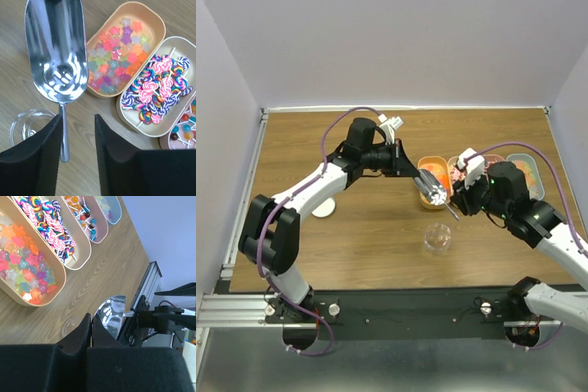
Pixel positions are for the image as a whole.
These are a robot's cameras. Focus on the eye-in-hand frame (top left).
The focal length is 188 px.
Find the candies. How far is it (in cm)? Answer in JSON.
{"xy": [117, 57], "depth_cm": 36.0}
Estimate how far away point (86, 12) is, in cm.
38.4
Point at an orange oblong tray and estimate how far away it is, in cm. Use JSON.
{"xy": [155, 19], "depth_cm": 35.3}
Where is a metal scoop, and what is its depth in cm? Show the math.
Pixel: (56, 50)
Edge pixels: (31, 73), (87, 68)
Apparent span = √((87 − 31)² + (73 − 68)²) = 56 px
Actual span ≈ 5.7 cm
Distance = focal length × actual span ÷ apparent span = 188 × 5.7 ÷ 56 = 19.1 cm
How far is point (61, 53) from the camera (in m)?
0.182
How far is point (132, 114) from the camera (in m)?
0.350
